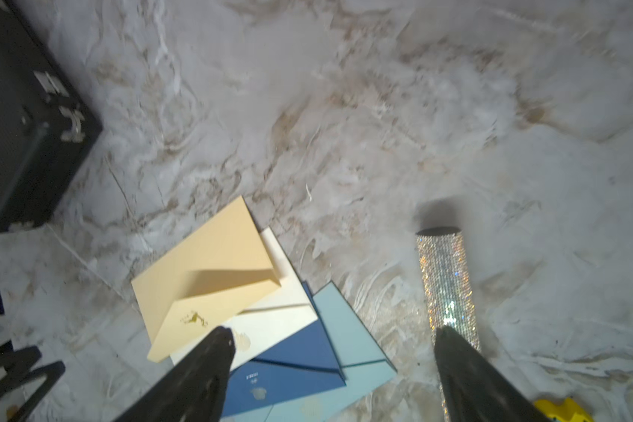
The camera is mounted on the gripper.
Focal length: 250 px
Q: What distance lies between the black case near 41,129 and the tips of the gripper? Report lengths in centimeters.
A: 42.1 centimetres
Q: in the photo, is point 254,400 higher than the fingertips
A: no
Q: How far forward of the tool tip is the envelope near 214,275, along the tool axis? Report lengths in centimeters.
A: 17.4 centimetres
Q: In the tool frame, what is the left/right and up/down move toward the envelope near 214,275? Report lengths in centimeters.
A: left 15.2 centimetres / down 13.5 centimetres
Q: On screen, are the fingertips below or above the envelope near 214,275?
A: below
